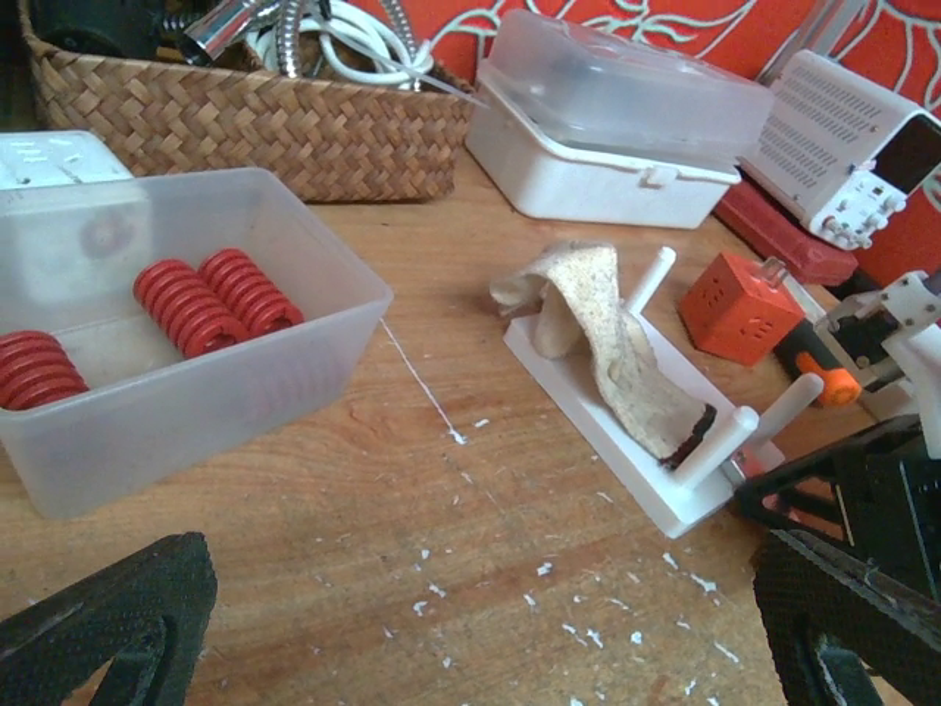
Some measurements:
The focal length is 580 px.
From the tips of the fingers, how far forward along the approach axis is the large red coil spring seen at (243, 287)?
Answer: around 19.2 cm
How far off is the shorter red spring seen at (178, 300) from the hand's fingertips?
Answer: around 22.1 cm
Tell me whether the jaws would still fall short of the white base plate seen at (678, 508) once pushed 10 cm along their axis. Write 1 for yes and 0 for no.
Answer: 1
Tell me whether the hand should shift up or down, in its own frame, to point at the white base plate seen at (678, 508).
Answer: down
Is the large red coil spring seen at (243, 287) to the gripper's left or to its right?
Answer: left
